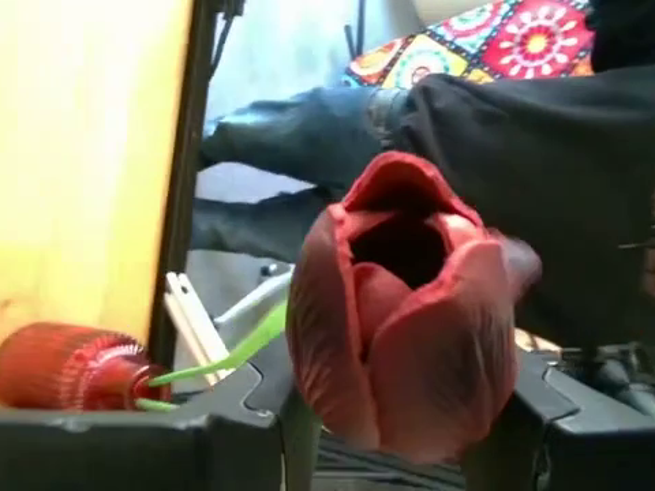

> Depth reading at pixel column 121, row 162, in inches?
14.2 inches
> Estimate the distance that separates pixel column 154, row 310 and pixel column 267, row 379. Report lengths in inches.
13.9 inches
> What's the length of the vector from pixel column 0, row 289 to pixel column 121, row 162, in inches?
5.1 inches
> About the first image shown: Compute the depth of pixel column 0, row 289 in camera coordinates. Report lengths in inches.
11.3 inches
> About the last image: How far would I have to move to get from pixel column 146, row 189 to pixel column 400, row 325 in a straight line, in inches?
14.4 inches
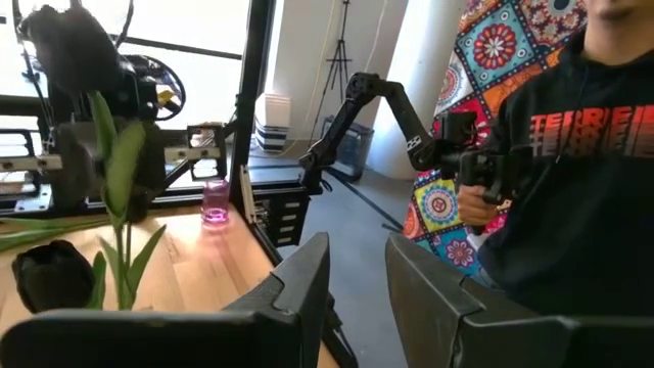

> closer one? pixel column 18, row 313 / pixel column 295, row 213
pixel column 18, row 313
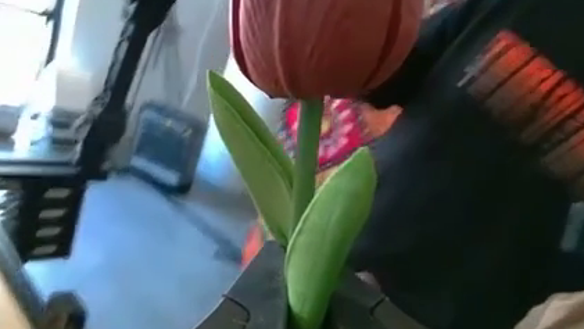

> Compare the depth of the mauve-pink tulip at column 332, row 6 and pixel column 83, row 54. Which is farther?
pixel column 83, row 54
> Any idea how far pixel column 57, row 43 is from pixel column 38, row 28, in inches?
6.7 inches
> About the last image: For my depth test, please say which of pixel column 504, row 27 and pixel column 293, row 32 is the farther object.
pixel column 504, row 27
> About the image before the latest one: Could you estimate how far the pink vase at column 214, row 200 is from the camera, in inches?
31.2 inches
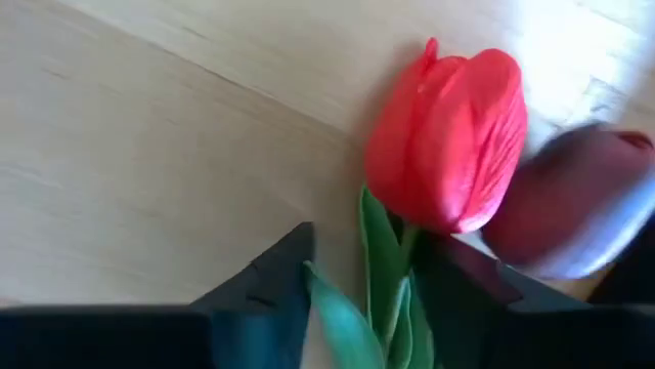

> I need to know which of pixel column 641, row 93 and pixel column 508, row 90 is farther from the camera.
pixel column 641, row 93
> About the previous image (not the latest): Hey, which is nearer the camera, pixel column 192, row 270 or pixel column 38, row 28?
pixel column 192, row 270
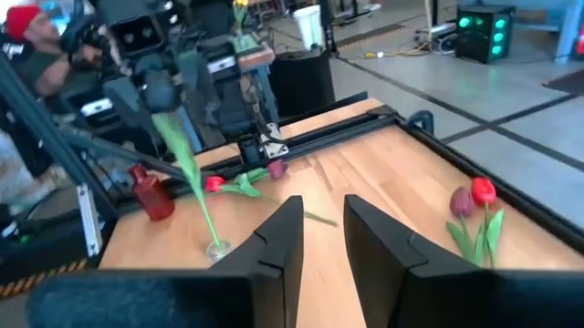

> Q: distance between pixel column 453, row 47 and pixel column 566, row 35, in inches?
44.0 inches
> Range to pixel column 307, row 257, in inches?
18.7 inches
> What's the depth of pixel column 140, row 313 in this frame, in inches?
1.4 inches
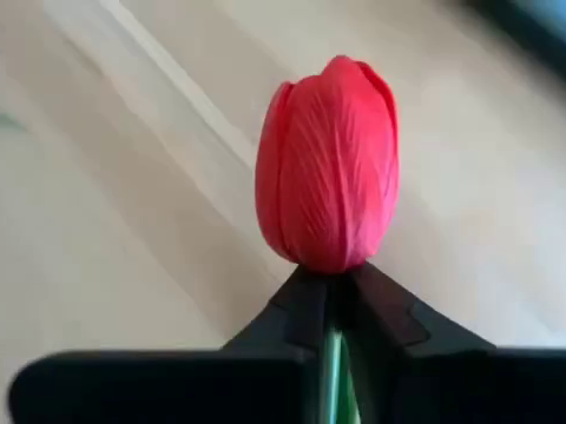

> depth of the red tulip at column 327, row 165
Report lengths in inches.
3.5 inches
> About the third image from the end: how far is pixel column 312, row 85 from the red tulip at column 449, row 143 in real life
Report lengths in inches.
1.7 inches
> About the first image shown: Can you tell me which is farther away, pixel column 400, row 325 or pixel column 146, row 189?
pixel column 146, row 189
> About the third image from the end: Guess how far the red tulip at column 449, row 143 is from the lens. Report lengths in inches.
3.0 inches
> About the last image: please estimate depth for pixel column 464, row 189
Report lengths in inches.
9.0 inches
